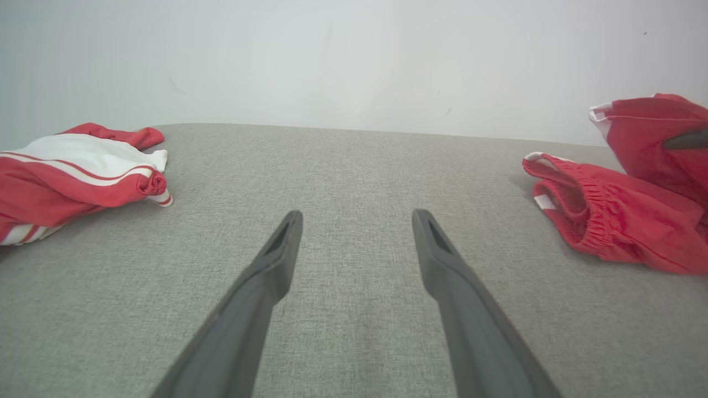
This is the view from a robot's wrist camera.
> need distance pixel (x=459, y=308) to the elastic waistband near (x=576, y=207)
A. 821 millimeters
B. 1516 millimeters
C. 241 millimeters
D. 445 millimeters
C
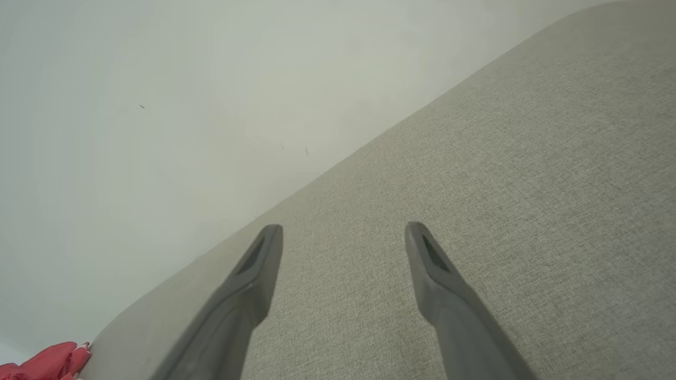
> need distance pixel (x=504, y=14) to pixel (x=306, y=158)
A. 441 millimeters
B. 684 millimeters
A
